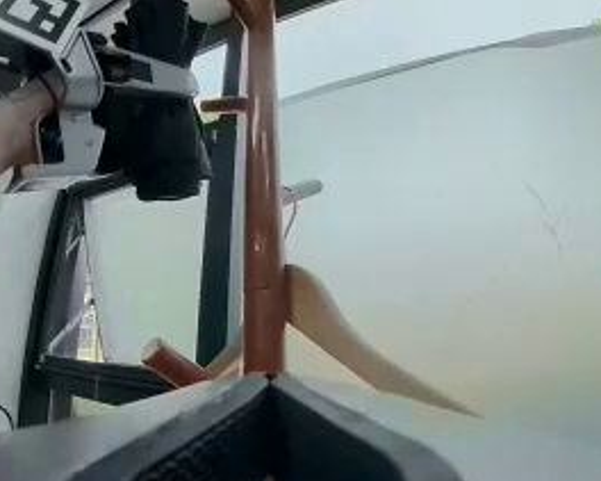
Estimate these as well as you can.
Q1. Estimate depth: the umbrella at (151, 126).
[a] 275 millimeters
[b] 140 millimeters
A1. a

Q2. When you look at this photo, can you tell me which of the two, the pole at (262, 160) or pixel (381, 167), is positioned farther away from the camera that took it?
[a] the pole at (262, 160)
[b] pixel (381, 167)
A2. b

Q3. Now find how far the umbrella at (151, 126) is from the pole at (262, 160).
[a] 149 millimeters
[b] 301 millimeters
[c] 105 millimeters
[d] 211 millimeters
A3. c

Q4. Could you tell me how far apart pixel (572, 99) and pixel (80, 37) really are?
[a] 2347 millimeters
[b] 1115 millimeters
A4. b

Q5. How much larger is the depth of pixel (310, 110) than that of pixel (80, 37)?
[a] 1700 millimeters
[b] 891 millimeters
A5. b

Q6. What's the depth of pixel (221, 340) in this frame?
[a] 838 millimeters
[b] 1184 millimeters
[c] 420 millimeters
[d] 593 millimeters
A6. a

